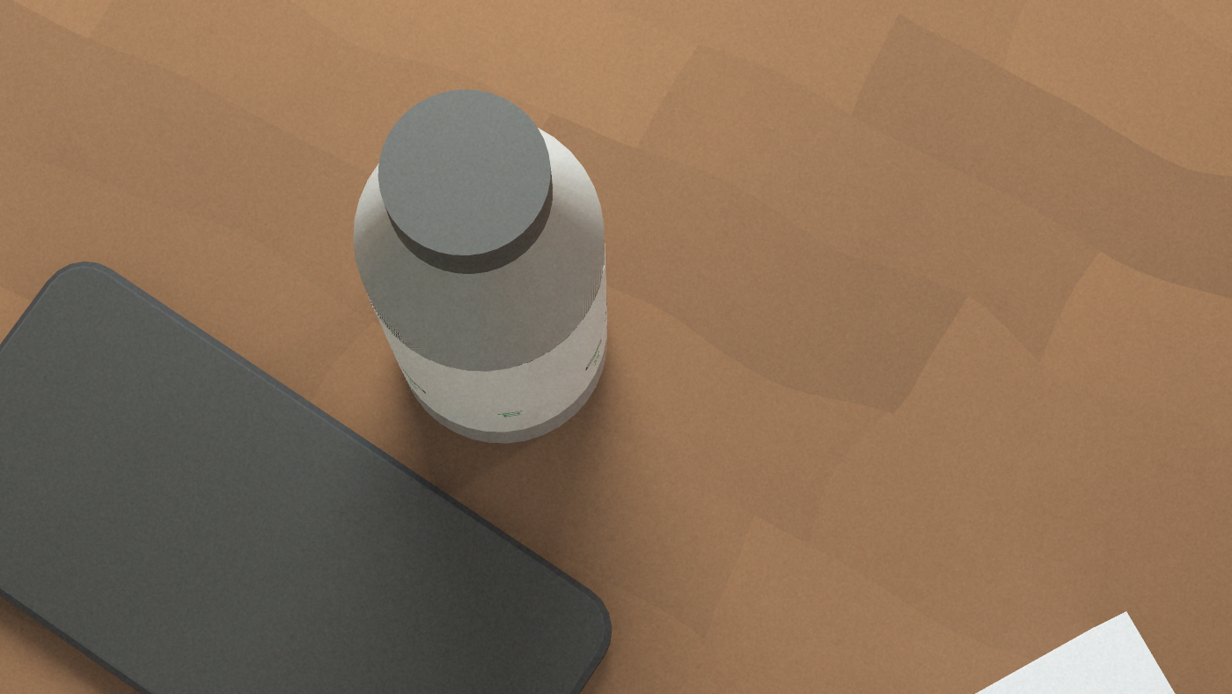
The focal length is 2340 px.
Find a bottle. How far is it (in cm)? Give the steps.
Pixel: (486, 267)
Opposite edges: (358, 270), (604, 262)
Apparent size = √((604 − 358)² + (270 − 262)²) = 246 px
Actual size ≈ 4.7 cm
Depth = focal length × actual size ÷ apparent size = 2340 × 4.7 ÷ 246 = 44.7 cm
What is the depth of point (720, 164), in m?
0.546
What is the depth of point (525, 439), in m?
0.530
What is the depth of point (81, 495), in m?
0.521
